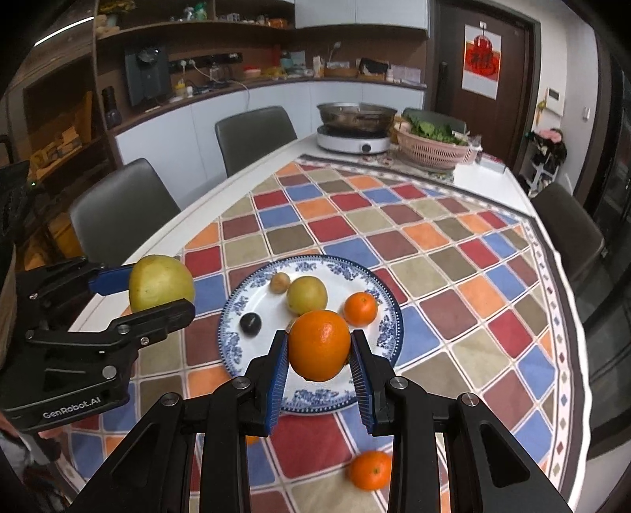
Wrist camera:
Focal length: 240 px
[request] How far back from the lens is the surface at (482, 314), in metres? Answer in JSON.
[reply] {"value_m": 0.29}
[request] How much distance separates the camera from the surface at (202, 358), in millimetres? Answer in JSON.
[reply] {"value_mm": 257}
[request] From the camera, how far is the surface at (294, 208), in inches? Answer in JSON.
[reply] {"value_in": 19}
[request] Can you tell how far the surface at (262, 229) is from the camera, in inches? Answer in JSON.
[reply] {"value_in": 17}
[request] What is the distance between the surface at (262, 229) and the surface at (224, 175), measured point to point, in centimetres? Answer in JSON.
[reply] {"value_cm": 94}
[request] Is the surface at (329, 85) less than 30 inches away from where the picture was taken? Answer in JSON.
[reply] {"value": false}
